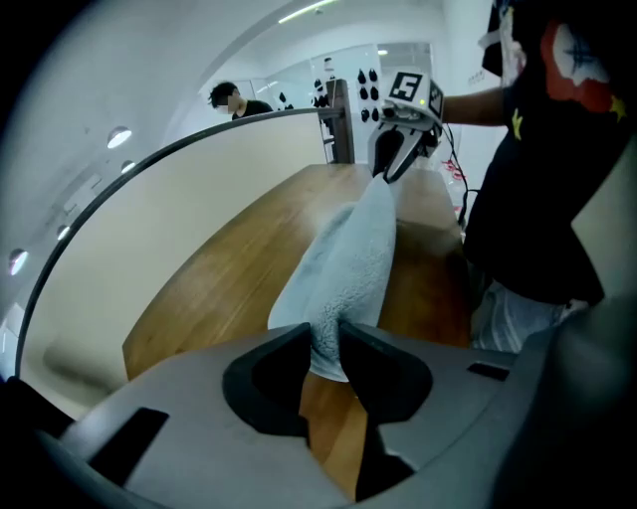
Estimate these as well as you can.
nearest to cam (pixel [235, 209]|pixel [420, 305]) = pixel [420, 305]
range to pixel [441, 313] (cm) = 16.1
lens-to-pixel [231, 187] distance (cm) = 41.6
